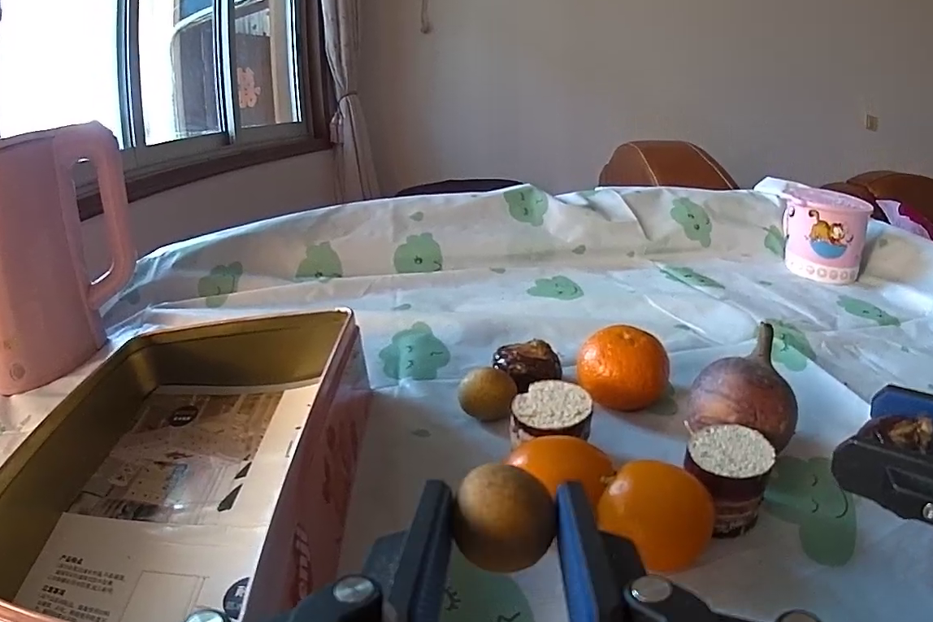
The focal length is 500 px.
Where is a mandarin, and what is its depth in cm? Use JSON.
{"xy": [623, 367], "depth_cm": 22.6}
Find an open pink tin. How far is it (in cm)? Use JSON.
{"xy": [323, 465], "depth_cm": 16.3}
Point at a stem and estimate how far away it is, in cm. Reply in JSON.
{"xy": [765, 341], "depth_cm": 19.3}
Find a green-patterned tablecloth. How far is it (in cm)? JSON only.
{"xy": [599, 286], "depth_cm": 39.7}
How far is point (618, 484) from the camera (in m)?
0.15
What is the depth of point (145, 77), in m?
1.06
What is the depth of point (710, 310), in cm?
33.5
